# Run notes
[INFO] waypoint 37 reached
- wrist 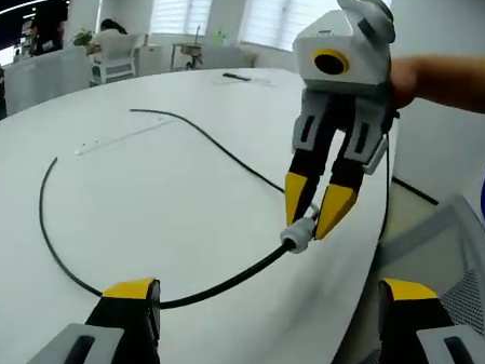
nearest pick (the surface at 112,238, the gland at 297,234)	The gland at 297,234
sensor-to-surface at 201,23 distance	296.6cm
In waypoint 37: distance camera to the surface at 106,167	39.4cm
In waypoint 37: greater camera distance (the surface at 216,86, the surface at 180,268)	The surface at 216,86
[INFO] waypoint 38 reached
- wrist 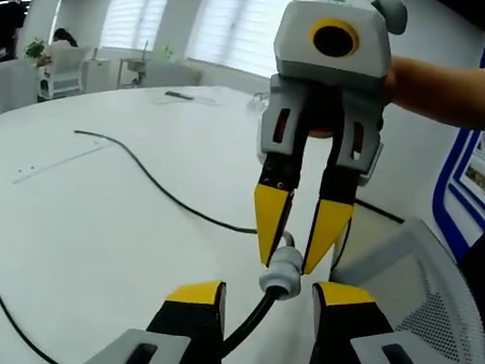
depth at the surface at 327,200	13.0cm
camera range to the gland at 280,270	11.8cm
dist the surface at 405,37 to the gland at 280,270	259.0cm
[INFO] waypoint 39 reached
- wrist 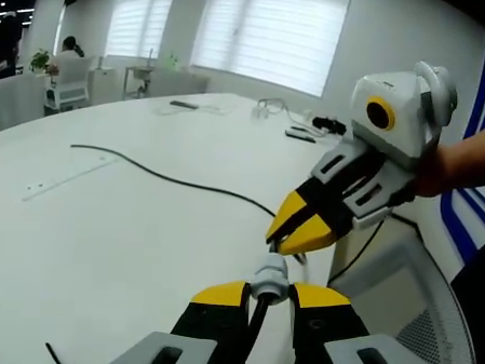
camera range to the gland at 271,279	10.7cm
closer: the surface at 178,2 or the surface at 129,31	The surface at 178,2
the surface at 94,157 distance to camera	53.8cm
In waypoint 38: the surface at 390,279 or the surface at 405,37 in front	The surface at 390,279
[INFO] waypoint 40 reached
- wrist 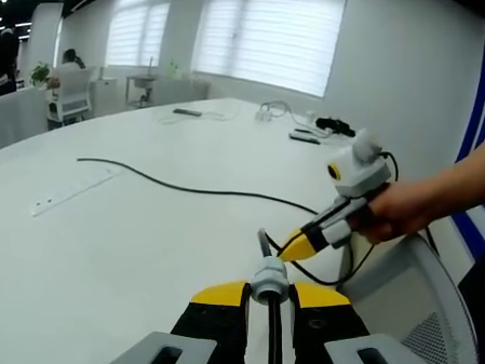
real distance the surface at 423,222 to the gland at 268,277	23.9cm
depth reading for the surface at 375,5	150.5cm
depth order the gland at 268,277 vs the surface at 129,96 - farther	The surface at 129,96
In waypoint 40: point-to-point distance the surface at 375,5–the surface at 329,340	268.5cm
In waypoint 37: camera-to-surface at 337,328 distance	21.3cm
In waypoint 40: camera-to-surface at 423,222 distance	22.3cm
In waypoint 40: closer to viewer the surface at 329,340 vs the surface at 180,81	The surface at 329,340
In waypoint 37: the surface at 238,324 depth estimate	21.3cm
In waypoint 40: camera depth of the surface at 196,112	130.4cm
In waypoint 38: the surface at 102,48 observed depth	335.7cm
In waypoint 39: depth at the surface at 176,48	279.9cm
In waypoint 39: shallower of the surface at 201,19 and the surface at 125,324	The surface at 125,324
